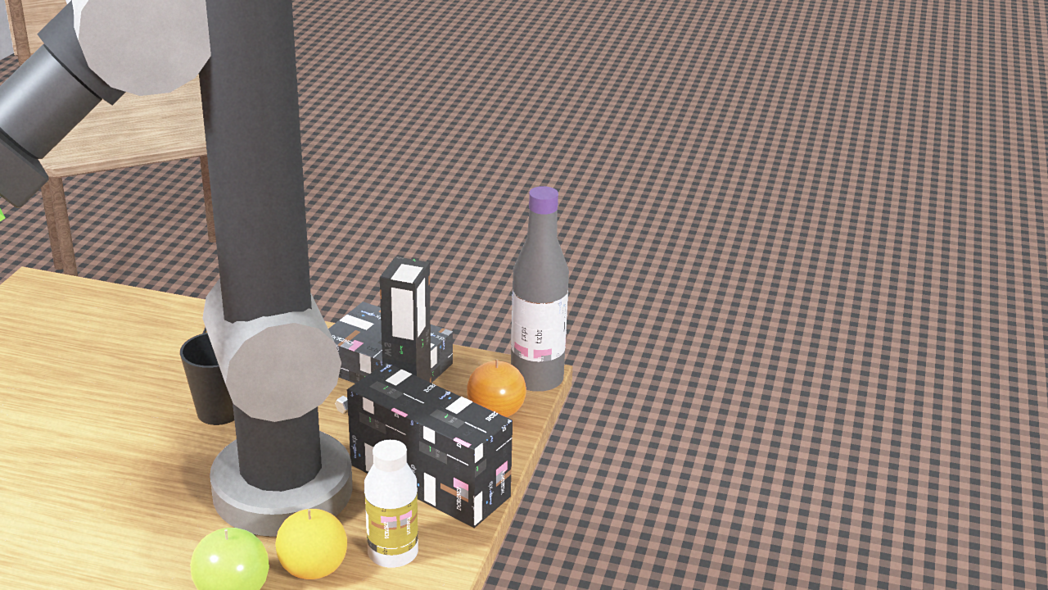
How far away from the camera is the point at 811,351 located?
3214 millimetres

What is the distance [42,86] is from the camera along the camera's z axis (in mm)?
1097

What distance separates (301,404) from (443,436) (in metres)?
0.139

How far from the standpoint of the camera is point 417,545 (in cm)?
132.2

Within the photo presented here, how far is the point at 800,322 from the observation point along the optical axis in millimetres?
3317

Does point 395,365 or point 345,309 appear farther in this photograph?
point 345,309

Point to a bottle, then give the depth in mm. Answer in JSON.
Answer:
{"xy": [540, 297], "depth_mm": 1485}

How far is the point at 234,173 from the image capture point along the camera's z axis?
3.811ft

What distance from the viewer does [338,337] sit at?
5.084ft

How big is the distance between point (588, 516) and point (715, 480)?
11.19 inches

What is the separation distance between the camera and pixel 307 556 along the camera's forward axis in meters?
1.252

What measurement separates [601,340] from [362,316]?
1684 mm

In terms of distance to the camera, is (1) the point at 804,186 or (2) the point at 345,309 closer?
(2) the point at 345,309

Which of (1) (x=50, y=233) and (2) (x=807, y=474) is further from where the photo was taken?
(1) (x=50, y=233)

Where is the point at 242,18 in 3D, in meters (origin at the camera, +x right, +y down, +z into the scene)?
(-0.219, -0.215, 1.090)

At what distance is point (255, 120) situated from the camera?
3.732 ft

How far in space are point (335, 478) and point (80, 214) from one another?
255.1 cm

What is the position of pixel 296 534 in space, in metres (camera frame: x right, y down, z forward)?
(-0.204, 0.215, 1.257)
